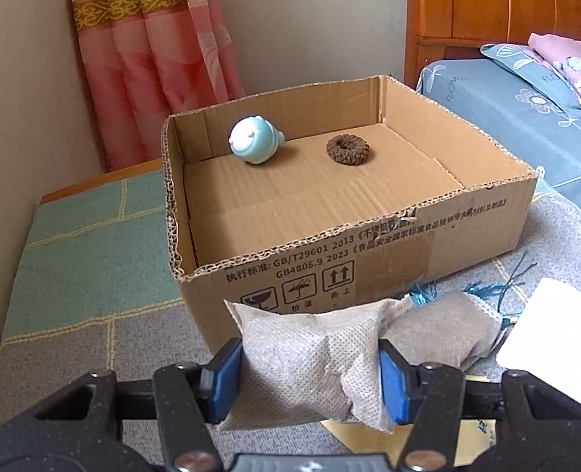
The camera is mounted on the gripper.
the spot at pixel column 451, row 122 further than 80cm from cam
no
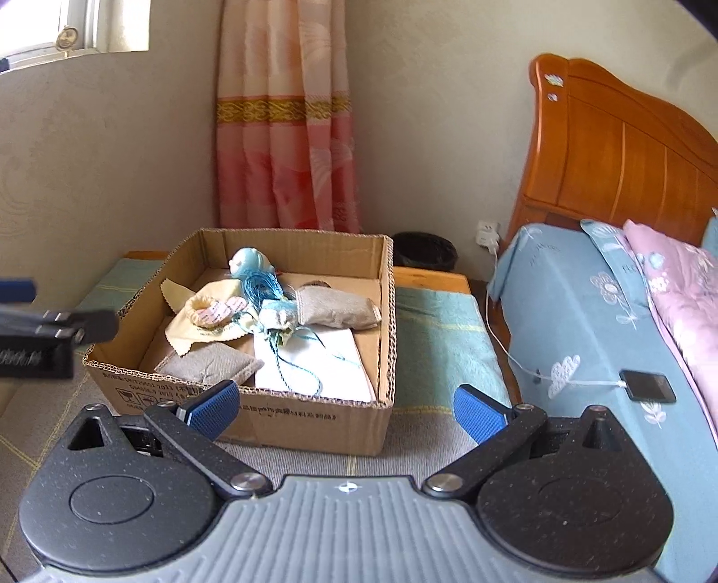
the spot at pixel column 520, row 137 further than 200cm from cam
no
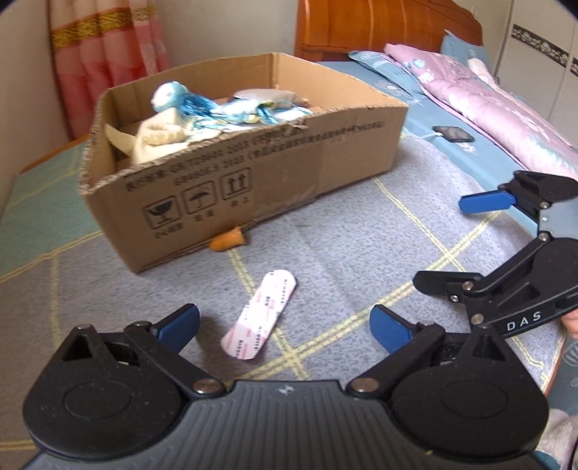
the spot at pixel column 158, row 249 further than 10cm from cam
yes
